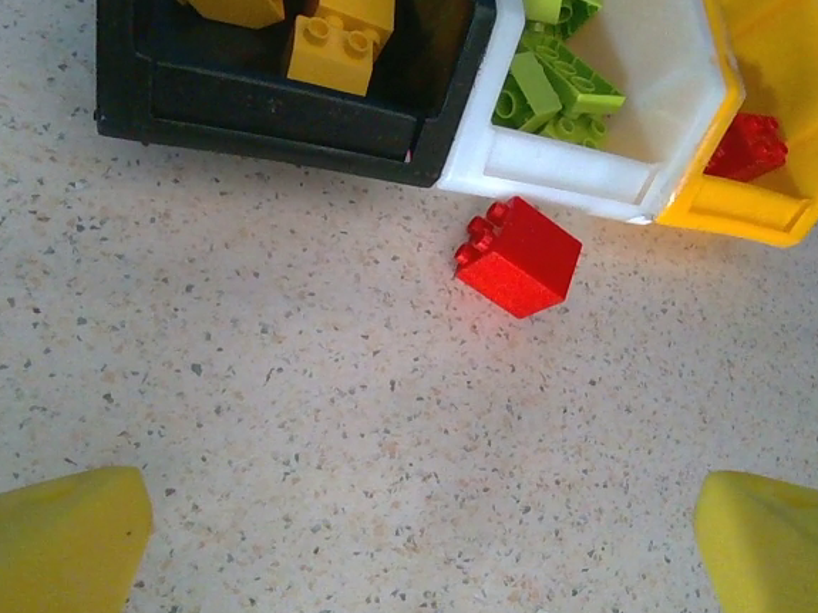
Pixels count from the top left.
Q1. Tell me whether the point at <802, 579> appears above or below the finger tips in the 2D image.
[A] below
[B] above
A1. A

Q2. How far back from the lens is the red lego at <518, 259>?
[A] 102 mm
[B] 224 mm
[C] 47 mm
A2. B

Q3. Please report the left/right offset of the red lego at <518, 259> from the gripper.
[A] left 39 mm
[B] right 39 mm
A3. B

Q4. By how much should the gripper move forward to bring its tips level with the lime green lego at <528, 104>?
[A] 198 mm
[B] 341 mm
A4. A

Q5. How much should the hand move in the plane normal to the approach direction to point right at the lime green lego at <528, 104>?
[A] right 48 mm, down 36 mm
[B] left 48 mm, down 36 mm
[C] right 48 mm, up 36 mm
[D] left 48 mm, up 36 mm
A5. C

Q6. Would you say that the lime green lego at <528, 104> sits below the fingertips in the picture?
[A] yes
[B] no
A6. B

